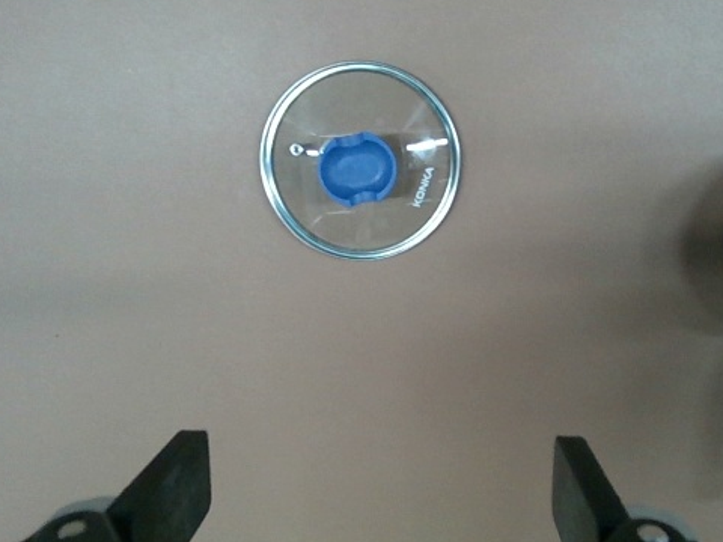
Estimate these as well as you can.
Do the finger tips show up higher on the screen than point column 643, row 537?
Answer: yes
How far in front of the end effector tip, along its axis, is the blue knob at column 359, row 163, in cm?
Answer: 30.8
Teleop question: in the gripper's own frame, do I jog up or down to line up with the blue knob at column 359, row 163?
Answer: up
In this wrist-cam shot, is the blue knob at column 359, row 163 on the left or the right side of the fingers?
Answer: left
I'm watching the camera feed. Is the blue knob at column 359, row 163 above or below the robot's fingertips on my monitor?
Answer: above
